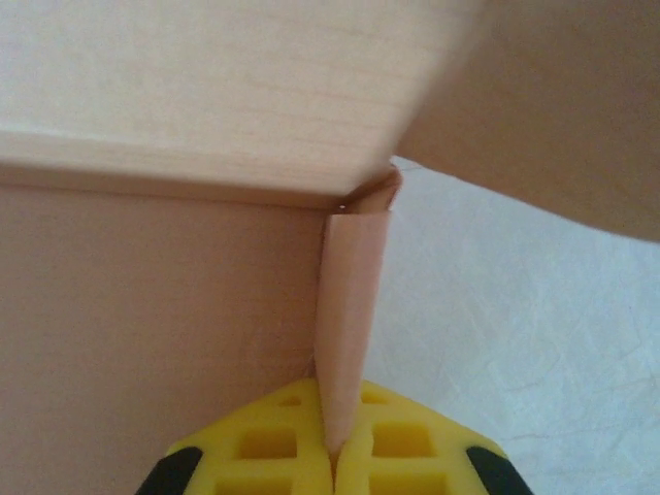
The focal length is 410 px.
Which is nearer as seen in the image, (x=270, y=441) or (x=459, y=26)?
(x=270, y=441)

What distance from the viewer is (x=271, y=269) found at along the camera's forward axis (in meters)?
0.097

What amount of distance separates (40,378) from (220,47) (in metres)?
0.082

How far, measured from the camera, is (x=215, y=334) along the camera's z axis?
0.095 meters

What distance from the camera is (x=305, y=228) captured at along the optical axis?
0.323ft

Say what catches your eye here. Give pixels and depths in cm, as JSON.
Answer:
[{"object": "card panel", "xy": [155, 320], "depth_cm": 9.1}]

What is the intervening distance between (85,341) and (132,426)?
0.022 meters

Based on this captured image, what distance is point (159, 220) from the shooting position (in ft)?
0.292

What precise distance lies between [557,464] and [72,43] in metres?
0.175

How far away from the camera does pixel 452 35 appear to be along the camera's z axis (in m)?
0.104

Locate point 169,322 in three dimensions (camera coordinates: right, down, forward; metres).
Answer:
(-0.035, 0.017, 0.092)

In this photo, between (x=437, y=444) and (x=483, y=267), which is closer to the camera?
(x=437, y=444)

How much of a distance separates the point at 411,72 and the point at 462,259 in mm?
52

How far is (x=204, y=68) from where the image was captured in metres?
0.089

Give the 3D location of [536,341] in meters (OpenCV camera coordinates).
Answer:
(0.065, 0.029, 0.124)

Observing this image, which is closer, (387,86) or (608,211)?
(387,86)

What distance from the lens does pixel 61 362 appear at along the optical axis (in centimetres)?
8.7

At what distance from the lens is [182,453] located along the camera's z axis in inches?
2.44
